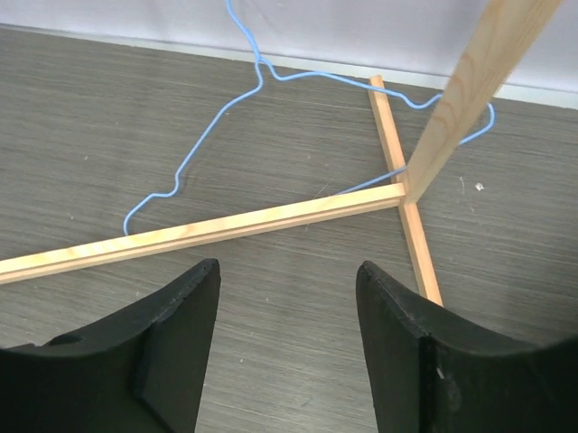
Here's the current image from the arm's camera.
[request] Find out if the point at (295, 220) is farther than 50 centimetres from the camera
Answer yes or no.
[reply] No.
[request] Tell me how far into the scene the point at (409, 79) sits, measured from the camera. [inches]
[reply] 17.3 inches.
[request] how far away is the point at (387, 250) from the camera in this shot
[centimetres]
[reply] 39.1 centimetres.
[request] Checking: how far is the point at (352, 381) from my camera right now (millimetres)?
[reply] 362 millimetres.
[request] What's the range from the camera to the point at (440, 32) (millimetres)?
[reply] 389 millimetres.
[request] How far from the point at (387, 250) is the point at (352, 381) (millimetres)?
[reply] 130 millimetres.
